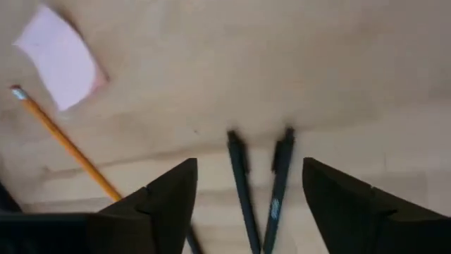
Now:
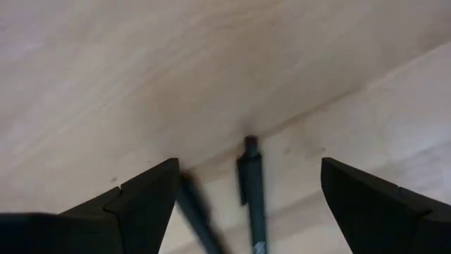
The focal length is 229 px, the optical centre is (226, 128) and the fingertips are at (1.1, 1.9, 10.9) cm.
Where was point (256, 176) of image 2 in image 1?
[287, 155]
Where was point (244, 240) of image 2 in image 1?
[266, 199]
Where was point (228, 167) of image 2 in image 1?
[270, 144]
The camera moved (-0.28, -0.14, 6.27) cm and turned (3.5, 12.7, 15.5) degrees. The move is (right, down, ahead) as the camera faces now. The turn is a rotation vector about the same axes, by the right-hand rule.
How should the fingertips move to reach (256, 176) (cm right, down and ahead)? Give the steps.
In image 1: (287, 155)
Lens distortion: small
With the camera's turn undone = (287, 155) rotated by (-3.5, -12.7, -15.5) degrees = (242, 158)
Shift in y = 158 - 176 = -18 px
Pixels from centre = 158 - 128 = 30 px
Depth = (focal length · move down - pixels from centre · move ahead) / shift = (229 · (-0.14) - 30 · 6.27) / (-18) = (-32.06 - 188.1) / (-18) = -220.16 / (-18) = 12.2 cm
Right of the camera = (x - centre x) · depth / focal length = (256 - 226) · 12.2 / 229 = 1.6 cm
Down from the camera = (y - centre y) · depth / focal length = (176 - 128) · 12.2 / 229 = 2.6 cm
Offset = (right, down, depth) - fingertips = (1.6, 2.6, 12.2) - (1.1, 1.9, 10.9) = (0.5, 0.7, 1.3) cm
Between the fingers? maybe
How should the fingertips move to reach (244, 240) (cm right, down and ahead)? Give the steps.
In image 1: (266, 199)
Lens distortion: small
With the camera's turn undone = (266, 199) rotated by (-3.5, -12.7, -15.5) degrees = (235, 206)
Shift in y = 206 - 240 = -34 px
Pixels from centre = 206 - 128 = 78 px
Depth = (focal length · move down - pixels from centre · move ahead) / shift = (229 · (-0.14) - 78 · 6.27) / (-34) = (-32.06 - 489.06) / (-34) = -521.12 / (-34) = 15.3 cm
Right of the camera ≈ 1.3 cm
Down from the camera ≈ 7.6 cm
Offset = (right, down, depth) - fingertips = (1.3, 7.6, 15.3) - (1.1, 1.9, 10.9) = (0.2, 5.7, 4.4) cm
Between the fingers? no
